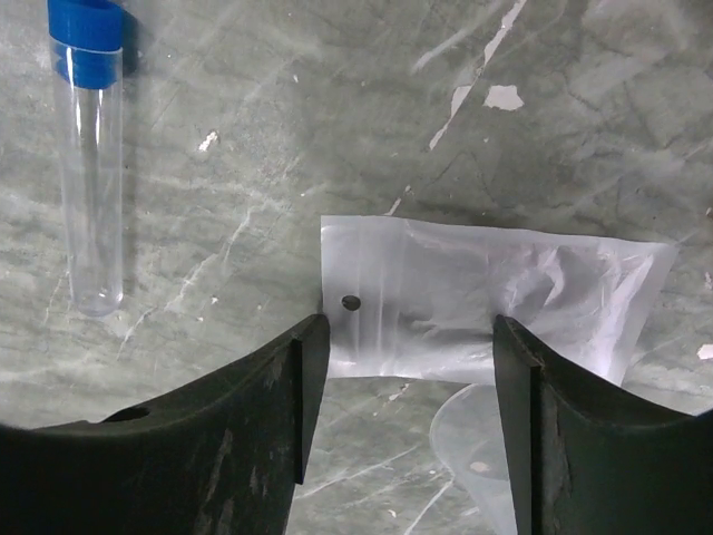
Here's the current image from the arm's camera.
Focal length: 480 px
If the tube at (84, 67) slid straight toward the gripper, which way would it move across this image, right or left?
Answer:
Right.
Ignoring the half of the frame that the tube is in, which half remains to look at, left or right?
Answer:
Right.
